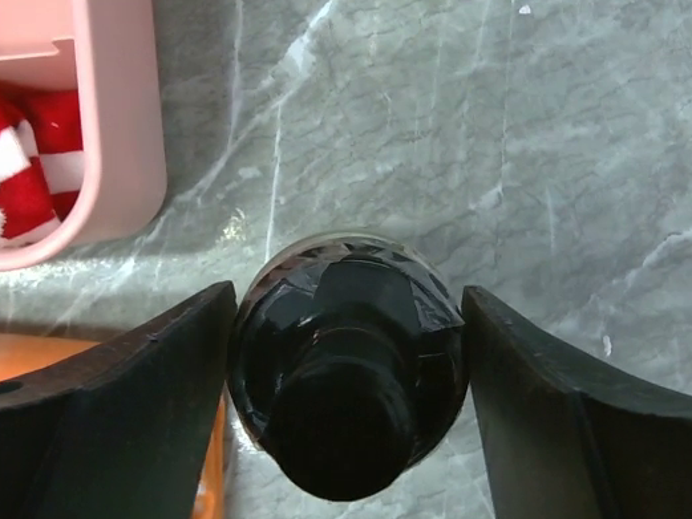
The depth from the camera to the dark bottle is 9 cm.
